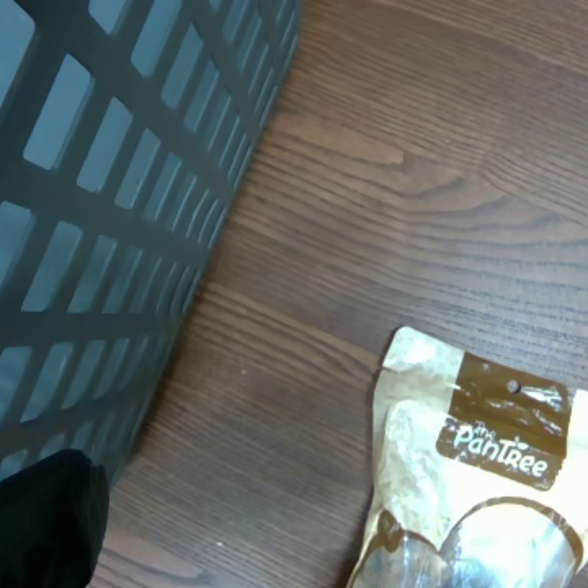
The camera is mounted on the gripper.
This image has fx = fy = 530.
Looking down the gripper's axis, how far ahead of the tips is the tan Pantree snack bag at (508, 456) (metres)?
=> approximately 0.158 m
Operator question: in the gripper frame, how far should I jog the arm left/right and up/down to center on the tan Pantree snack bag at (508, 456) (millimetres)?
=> right by 88 mm, down by 141 mm
